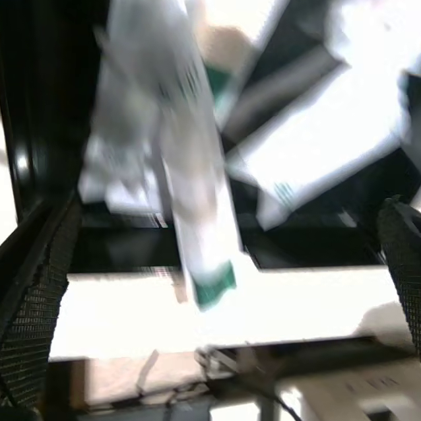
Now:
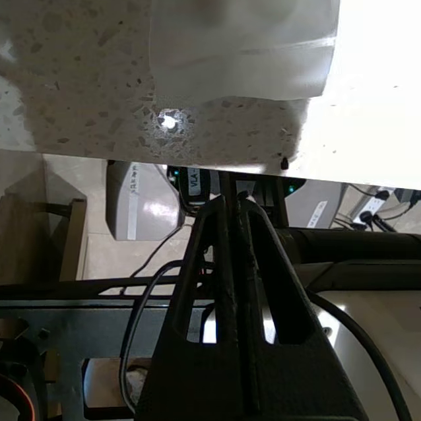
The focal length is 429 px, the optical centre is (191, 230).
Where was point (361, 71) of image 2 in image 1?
[264, 291]
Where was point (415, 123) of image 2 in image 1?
[294, 303]
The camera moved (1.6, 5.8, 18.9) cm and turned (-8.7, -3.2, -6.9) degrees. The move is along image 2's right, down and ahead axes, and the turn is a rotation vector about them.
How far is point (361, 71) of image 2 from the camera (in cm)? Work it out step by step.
In image 1: (264, 291)
Lens distortion: small
Without the rotation = (264, 291) rotated by (8.7, 3.2, 6.9) degrees = (284, 236)
Disparity in y = 236 - 71 = 165 px
Pixels from centre = 236 - 230 = 6 px
Depth = (focal length * move down - pixels from centre * move ahead) / disparity = (429 * 5.8 - 6 * 18.9) / 165 = (2488.2 - 113.4) / 165 = 2374.8 / 165 = 14.4 cm
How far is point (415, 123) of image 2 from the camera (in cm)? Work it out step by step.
In image 1: (294, 303)
Lens distortion: small
Without the rotation = (294, 303) rotated by (8.7, 3.2, 6.9) degrees = (312, 251)
Disparity in y = 251 - 123 = 128 px
Pixels from centre = 251 - 230 = 21 px
Depth = (focal length * move down - pixels from centre * move ahead) / disparity = (429 * 5.8 - 21 * 18.9) / 128 = (2488.2 - 396.9) / 128 = 2091.3 / 128 = 16.3 cm
